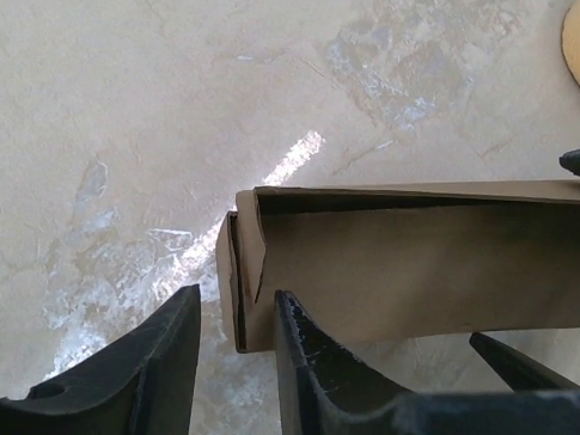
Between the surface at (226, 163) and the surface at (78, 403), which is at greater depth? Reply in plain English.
In this photo, of the surface at (226, 163) and the surface at (78, 403), the more distant one is the surface at (226, 163).
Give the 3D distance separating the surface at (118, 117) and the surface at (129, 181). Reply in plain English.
As the crow flies, the surface at (118, 117) to the surface at (129, 181) is 4 cm.
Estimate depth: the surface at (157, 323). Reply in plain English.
From the viewpoint of this photo, the surface at (157, 323) is 11 cm away.
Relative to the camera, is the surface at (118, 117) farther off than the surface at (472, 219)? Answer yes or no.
Yes.
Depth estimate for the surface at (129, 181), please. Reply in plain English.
From the lens, the surface at (129, 181) is about 25 cm away.
